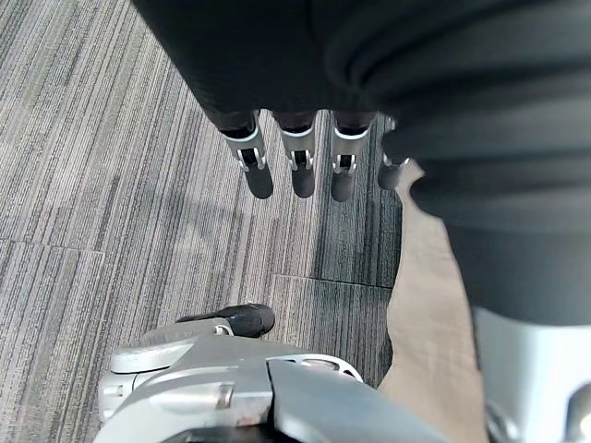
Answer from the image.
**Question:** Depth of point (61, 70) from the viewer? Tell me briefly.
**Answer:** Depth: 61 centimetres.

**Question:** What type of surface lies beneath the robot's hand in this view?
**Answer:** A striped grey carpet floor

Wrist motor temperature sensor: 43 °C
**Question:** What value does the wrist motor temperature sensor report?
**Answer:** 43 °C

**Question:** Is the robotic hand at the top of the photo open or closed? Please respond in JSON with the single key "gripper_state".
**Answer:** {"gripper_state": "open"}

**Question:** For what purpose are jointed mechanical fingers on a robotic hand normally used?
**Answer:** They are normally used for grasping and manipulating objects.

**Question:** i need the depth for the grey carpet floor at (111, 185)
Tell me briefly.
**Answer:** Somewhere near 58 centimetres.

